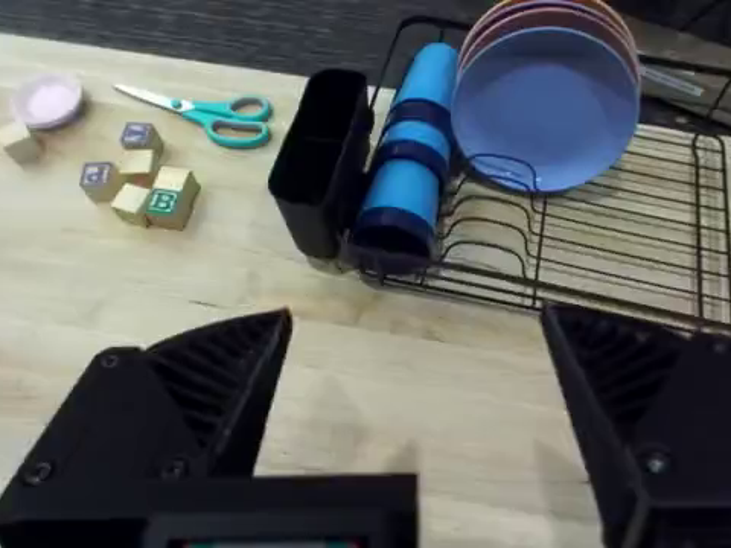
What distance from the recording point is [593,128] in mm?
531

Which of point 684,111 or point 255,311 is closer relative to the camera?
point 255,311

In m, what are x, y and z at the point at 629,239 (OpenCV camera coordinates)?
(0.280, -0.036, 0.571)

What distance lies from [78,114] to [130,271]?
0.233 m

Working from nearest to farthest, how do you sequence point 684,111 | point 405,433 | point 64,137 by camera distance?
point 405,433, point 64,137, point 684,111

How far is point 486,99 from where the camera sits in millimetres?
541

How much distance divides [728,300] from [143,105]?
0.683m

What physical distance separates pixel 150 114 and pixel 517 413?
1.744ft

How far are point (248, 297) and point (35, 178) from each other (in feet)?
0.944

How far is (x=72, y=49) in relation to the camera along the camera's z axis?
730 millimetres

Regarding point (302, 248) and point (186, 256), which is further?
point (186, 256)

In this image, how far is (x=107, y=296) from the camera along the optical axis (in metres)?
0.568

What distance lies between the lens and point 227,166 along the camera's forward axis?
25.07 inches

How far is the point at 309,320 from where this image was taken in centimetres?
54.7

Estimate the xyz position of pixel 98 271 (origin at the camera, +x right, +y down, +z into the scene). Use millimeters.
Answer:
(-266, -3, 581)

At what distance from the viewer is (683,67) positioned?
0.569m

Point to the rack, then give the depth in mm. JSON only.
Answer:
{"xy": [602, 229], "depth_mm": 579}

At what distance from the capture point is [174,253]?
0.588 metres
